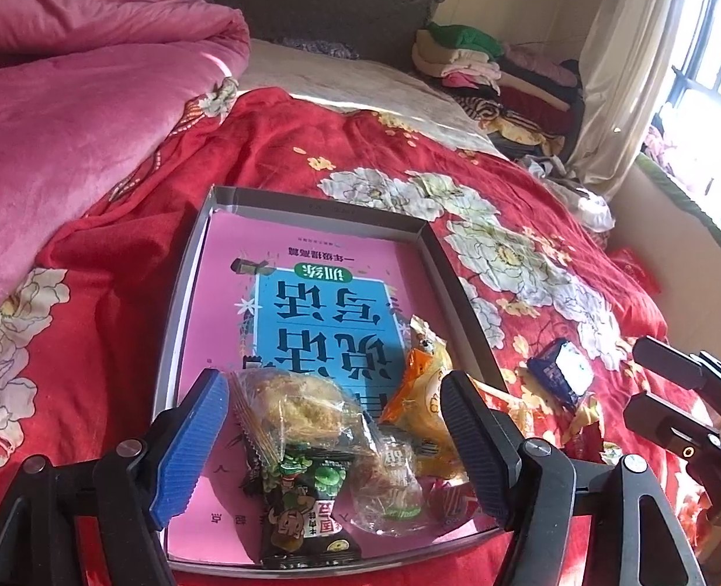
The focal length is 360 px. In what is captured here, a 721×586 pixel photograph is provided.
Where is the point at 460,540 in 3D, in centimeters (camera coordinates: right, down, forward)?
(6.0, 14.5, 16.9)

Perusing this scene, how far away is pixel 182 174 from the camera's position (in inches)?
12.82

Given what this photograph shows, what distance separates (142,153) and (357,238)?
26.3 cm

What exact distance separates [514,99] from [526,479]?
1.924 metres

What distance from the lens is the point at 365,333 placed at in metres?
0.275

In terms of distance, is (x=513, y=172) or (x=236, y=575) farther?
(x=513, y=172)

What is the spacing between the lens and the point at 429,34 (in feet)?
5.230

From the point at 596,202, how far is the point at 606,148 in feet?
1.580

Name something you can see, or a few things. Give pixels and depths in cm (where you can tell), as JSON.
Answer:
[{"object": "shallow grey box tray", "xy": [322, 205], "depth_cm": 34.0}, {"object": "rolled pink quilt", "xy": [24, 125]}, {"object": "blue pack", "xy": [561, 371], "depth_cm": 28.3}, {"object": "clear pastry pack", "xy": [298, 406]}]

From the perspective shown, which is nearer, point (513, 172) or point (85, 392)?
point (85, 392)

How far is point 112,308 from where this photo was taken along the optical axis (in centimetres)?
22.3

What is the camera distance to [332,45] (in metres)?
1.505

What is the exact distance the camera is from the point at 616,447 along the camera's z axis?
0.825 ft

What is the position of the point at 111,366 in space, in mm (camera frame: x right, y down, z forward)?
(-161, 49, 191)

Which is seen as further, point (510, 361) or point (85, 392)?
point (510, 361)

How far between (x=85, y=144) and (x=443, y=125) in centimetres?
89.0

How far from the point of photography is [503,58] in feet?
4.796

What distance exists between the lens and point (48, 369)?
0.550 ft
